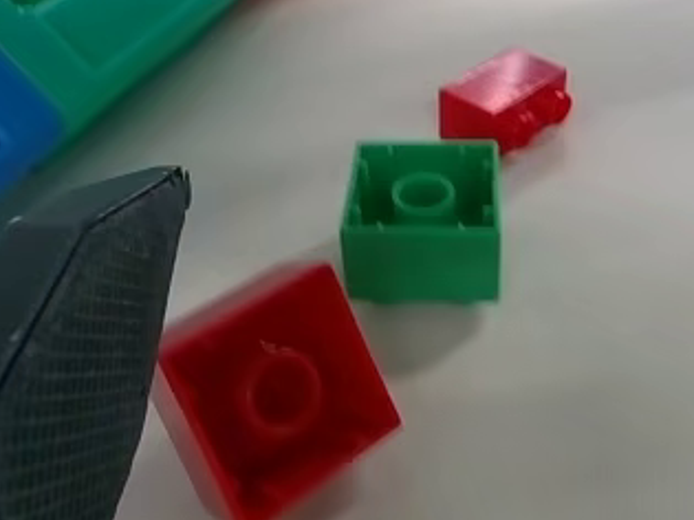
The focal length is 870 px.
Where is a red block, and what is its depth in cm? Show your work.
Pixel: (269, 386)
Endpoints: (176, 444), (367, 348)
Apparent size = sqrt((367 - 176)^2 + (444 - 348)^2) = 214 px
Real size ≈ 3.5 cm
Depth = focal length * real size / apparent size = 870 * 3.5 / 214 = 14.2 cm
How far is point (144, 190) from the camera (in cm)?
8.9
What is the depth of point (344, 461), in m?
0.141
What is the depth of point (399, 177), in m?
0.198
